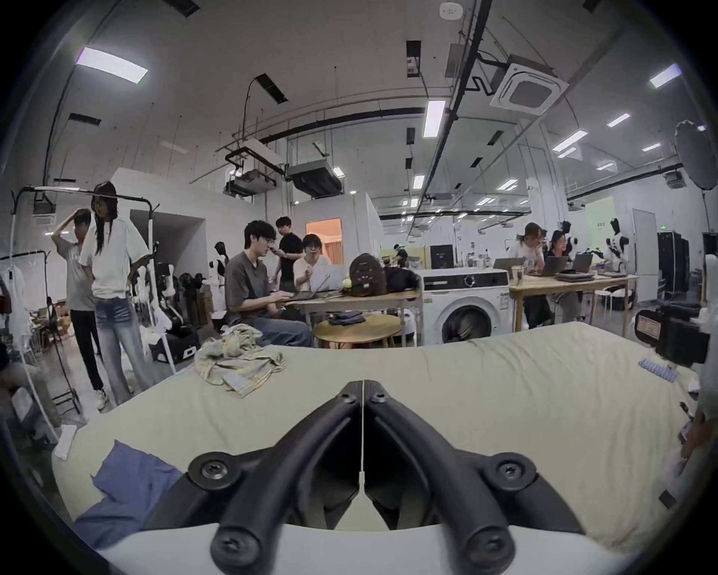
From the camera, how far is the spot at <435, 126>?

Approx. 301.3 centimeters

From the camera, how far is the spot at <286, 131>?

Approx. 324.4 centimeters

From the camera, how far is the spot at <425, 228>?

Approx. 751.3 centimeters

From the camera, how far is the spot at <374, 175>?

Approx. 699.0 centimeters

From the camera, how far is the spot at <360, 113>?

Approx. 295.9 centimeters

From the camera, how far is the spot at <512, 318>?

Approx. 118.1 centimeters

